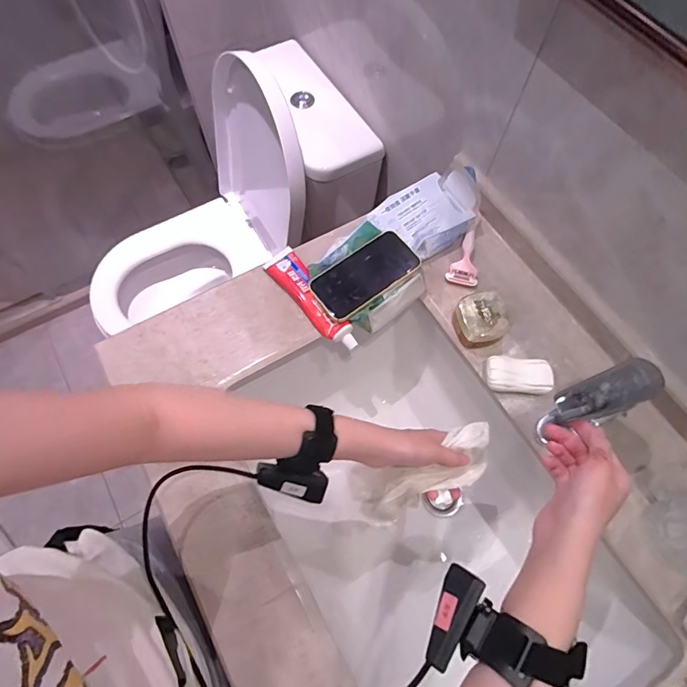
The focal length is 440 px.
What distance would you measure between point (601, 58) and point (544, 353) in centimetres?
33.8

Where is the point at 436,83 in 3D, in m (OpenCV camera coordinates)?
(0.149, -0.415, 0.699)

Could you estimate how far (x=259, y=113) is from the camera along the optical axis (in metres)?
1.052

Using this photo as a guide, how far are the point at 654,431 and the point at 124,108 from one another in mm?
1830

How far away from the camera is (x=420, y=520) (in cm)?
65.1

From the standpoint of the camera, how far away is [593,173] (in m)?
0.513

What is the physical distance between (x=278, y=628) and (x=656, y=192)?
0.599 metres

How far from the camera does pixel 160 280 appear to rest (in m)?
1.294

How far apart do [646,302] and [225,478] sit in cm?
54.1

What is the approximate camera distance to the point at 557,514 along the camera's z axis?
34.2cm

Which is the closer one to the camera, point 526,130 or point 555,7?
point 555,7

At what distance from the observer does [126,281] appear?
1.266m

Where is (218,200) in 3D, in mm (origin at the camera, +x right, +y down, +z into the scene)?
(-360, -411, 1262)

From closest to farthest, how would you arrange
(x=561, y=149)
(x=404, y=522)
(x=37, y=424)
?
(x=37, y=424)
(x=561, y=149)
(x=404, y=522)

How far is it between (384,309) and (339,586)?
36.2 centimetres

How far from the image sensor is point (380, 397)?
0.721 meters

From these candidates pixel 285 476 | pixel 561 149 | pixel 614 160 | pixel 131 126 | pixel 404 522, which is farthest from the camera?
pixel 131 126

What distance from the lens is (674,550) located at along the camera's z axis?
47.7 centimetres

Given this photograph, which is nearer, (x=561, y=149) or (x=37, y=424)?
(x=37, y=424)

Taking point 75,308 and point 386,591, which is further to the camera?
point 75,308

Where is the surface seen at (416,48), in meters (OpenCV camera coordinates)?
(0.119, -0.481, 0.716)

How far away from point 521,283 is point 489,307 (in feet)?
0.381

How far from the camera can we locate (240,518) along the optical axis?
1.603ft
